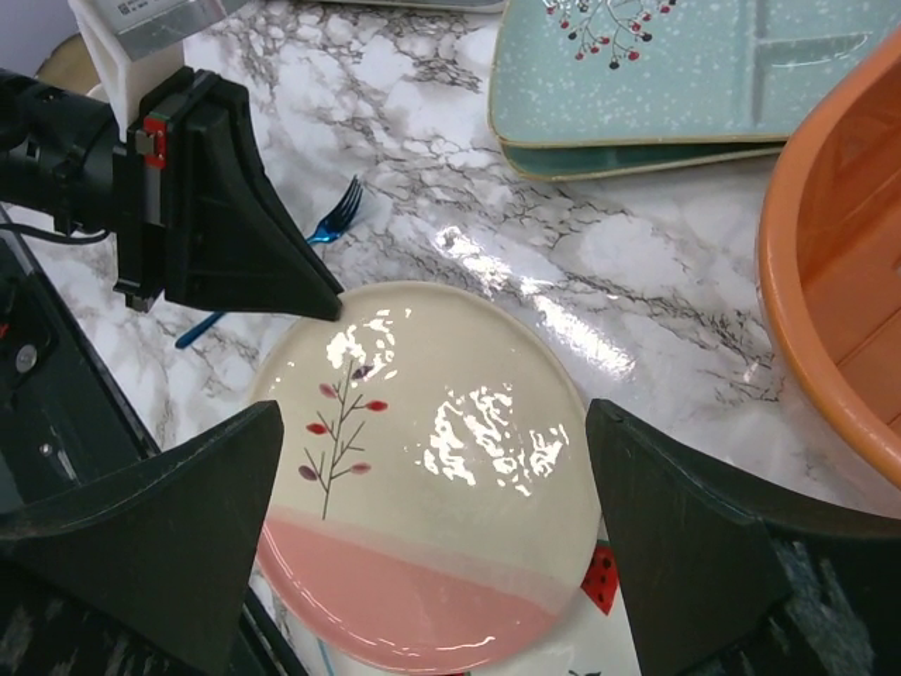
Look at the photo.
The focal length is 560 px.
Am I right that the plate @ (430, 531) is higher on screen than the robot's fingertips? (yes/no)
No.
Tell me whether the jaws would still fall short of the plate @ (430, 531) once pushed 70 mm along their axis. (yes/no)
No.
